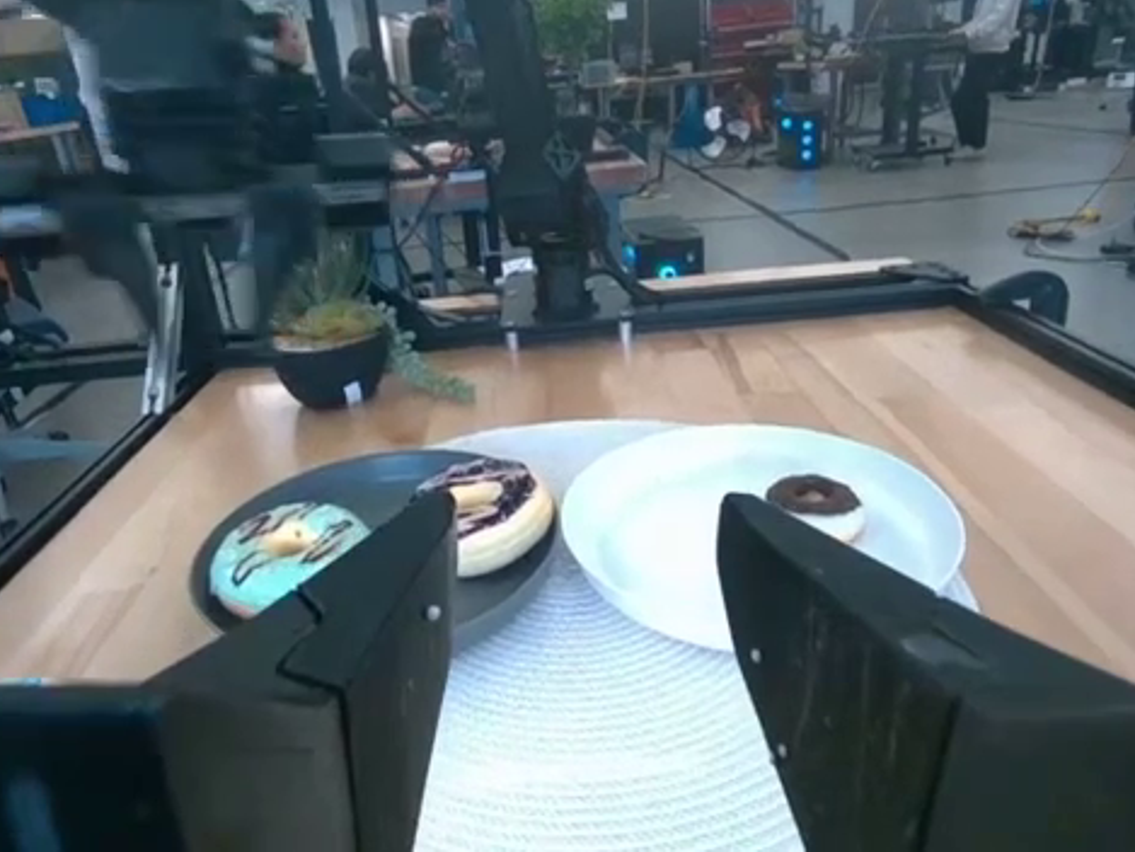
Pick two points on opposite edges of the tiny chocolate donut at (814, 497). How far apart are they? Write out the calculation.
True size: about 4.3 cm
Edges: (768, 494), (855, 494)
Apparent size = 855 - 768 = 87 px
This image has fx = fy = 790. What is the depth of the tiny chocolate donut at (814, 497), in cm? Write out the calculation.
Depth = focal length * true size / apparent size = 790 * 4.3 / 87 = 39.0 cm
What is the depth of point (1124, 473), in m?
0.44
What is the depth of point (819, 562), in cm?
8.4
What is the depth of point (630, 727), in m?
0.31
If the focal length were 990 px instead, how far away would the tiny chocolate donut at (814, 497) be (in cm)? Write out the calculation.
Depth = focal length * true size / apparent size = 990 * 4.3 / 87 = 48.9 cm
